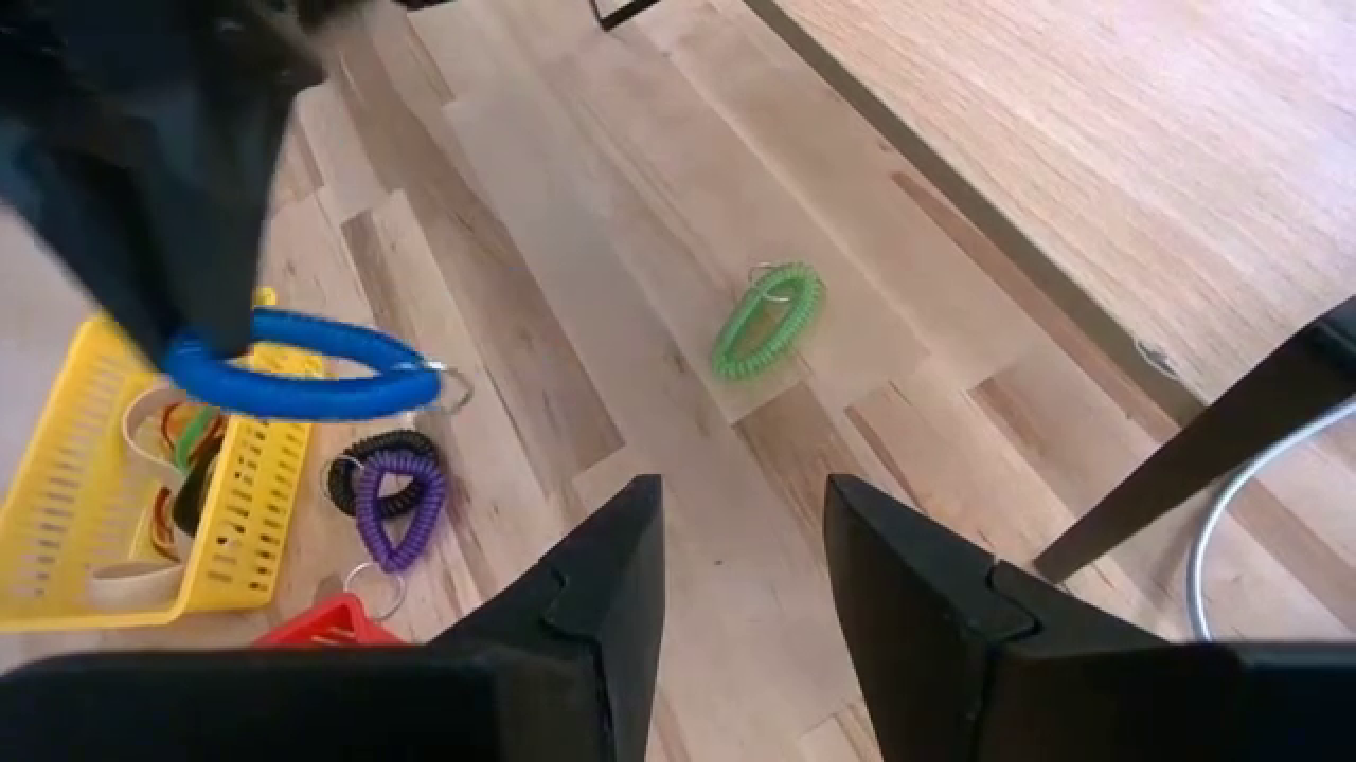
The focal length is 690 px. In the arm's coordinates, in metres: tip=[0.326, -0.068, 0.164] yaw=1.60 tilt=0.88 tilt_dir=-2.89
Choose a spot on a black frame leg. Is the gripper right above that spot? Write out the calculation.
Black frame leg: at (1301, 382)
Spot straight below the gripper: (843, 642)
Offset right in the picture ≈ 0.082 m
Offset up in the picture ≈ 0.014 m
Picture right, in the arm's axes = (cos(yaw), sin(yaw)) = (cos(1.60), sin(1.60)) = (-0.029, 1.000)
Picture up, in the arm's axes = (-sin(yaw), cos(yaw)) = (-1.000, -0.029)
Move = offset right × picture right + offset up × picture up = 0.082 × (-0.029, 1.000) + 0.014 × (-1.000, -0.029) = (-0.016, 0.082) m
New position = tip + move = (0.326, -0.068) + (-0.016, 0.082) = (0.310, 0.014) m
Length of the move = √((-0.016)² + 0.082²) = 0.084 m
Lined up (within 0.02 m)? 0.084 ≥ 0.02, so no
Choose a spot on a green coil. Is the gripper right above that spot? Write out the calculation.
Green coil: at (793, 282)
Spot straight below the gripper: (843, 642)
Offset right in the picture ≈ -0.006 m
Offset up in the picture ≈ 0.160 m
Picture right, in the arm's axes = (cos(yaw), sin(yaw)) = (cos(1.60), sin(1.60)) = (-0.029, 1.000)
Picture up, in the arm's axes = (-sin(yaw), cos(yaw)) = (-1.000, -0.029)
Move = offset right × picture right + offset up × picture up = -0.006 × (-0.029, 1.000) + 0.160 × (-1.000, -0.029) = (-0.160, -0.011) m
New position = tip + move = (0.326, -0.068) + (-0.160, -0.011) = (0.166, -0.079) m
Length of the move = √((-0.160)² + (-0.011)²) = 0.160 m
Lined up (within 0.02 m)? 0.160 ≥ 0.02, so no
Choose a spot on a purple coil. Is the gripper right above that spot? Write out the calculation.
Purple coil: at (403, 464)
Spot straight below the gripper: (843, 642)
Offset right in the picture ≈ -0.187 m
Offset up in the picture ≈ 0.078 m
Picture right, in the arm's axes = (cos(yaw), sin(yaw)) = (cos(1.60), sin(1.60)) = (-0.029, 1.000)
Picture up, in the arm's axes = (-sin(yaw), cos(yaw)) = (-1.000, -0.029)
Move = offset right × picture right + offset up × picture up = -0.187 × (-0.029, 1.000) + 0.078 × (-1.000, -0.029) = (-0.073, -0.189) m
New position = tip + move = (0.326, -0.068) + (-0.073, -0.189) = (0.253, -0.257) m
Length of the move = √((-0.073)² + (-0.189)²) = 0.203 m
Lined up (within 0.02 m)? 0.203 ≥ 0.02, so no
